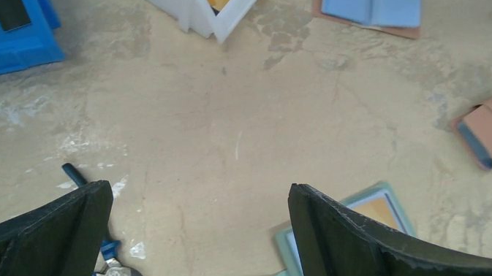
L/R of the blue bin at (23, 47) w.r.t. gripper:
left
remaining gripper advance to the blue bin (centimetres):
20.3
